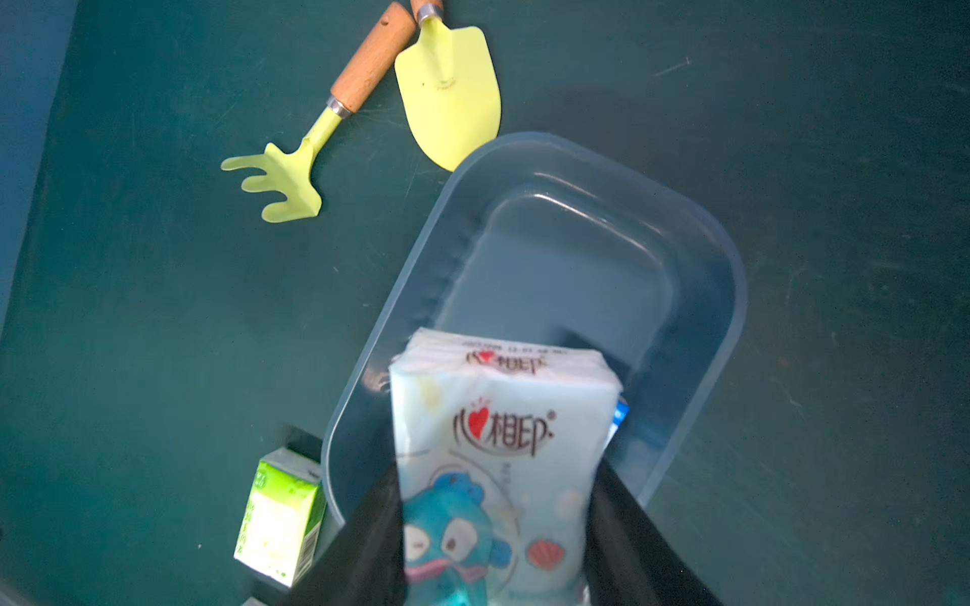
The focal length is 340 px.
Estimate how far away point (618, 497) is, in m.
0.076
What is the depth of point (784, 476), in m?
0.211
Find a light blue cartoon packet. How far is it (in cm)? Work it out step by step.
Pixel: (503, 409)
Endpoints: (398, 467), (596, 467)
Size in the image = 596 - 398 = 198 px
True size: about 4.4 cm
Distance from the camera = focal length * true size / size in the image = 340 * 4.4 / 198 = 7.6 cm
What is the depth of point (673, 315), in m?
0.221
